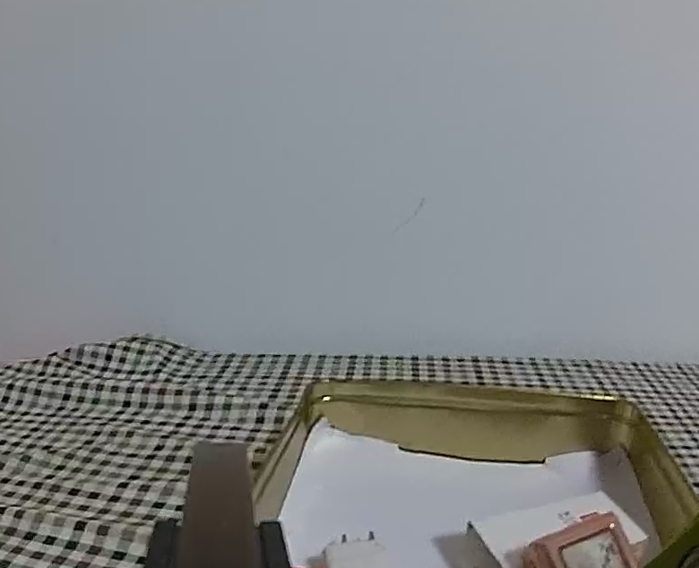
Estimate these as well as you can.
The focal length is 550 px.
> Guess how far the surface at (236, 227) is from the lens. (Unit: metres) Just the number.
0.490
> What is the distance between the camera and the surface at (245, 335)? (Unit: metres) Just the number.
0.515
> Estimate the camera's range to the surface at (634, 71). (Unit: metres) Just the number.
0.441
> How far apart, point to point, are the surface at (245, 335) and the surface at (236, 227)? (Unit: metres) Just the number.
0.105
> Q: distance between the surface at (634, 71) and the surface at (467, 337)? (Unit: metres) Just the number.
0.311
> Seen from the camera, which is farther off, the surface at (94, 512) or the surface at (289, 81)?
surface at (289, 81)
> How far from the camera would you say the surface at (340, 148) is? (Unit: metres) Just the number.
0.472
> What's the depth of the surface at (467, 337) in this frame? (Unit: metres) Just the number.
0.511
